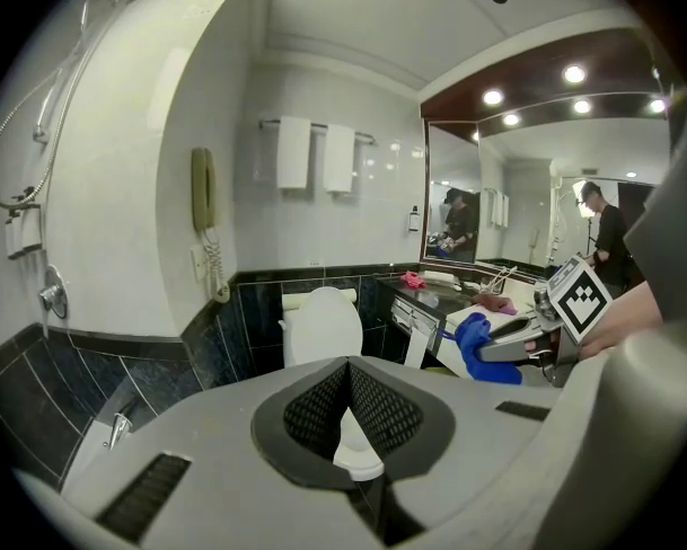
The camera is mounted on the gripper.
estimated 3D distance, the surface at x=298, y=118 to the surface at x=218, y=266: 74 cm
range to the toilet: 77 cm
